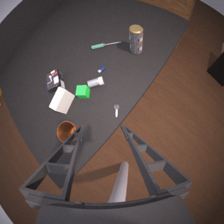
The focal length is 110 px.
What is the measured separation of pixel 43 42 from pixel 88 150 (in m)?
0.761

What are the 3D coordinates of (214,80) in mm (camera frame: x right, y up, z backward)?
(1596, 469, -1212)

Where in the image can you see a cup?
(66, 130)

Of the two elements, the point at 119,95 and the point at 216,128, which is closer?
the point at 119,95

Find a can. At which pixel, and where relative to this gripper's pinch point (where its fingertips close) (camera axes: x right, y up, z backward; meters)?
(136, 38), offset (0.108, 0.286, -0.206)

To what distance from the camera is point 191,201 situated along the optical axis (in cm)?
98.0

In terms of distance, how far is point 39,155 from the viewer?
44.4 cm

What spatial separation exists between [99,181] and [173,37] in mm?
1562

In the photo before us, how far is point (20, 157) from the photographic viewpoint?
149.3 centimetres

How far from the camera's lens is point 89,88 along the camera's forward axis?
1.497 ft

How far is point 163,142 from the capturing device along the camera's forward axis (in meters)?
1.224

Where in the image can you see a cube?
[82,91]

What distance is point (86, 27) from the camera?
53.7 cm

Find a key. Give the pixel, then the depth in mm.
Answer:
(116, 108), 423 mm

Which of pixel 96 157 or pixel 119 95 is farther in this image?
pixel 96 157

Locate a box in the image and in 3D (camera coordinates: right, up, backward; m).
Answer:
(61, 100), at (-0.185, 0.043, -0.392)

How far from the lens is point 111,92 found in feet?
1.445

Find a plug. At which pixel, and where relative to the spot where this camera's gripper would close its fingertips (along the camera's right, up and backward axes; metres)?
(101, 69), offset (-0.030, 0.199, -0.306)

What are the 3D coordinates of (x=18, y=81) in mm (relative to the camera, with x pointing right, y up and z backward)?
(-624, 208, -563)

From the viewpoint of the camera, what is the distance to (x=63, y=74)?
49.6 cm

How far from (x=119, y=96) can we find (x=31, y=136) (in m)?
0.472

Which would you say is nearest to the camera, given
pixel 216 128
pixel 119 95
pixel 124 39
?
pixel 119 95

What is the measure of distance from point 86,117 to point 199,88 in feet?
5.219
